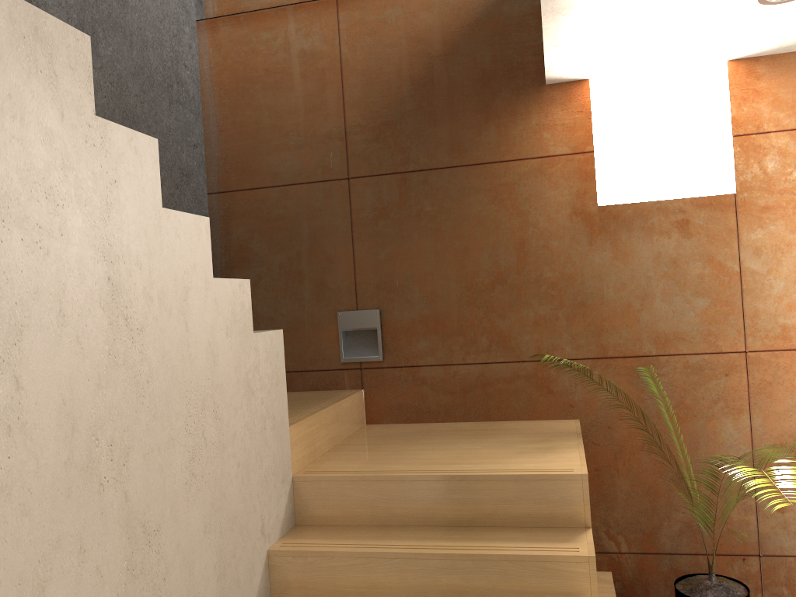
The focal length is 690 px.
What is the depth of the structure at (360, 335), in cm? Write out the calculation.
Endpoints: (360, 310), (360, 361)
Real size: about 26.5 cm
Size in pixels = 361 - 310 = 51 px
Distance from the camera = focal length * real size / size in pixels = 690 * 26.5 / 51 = 358.5 cm
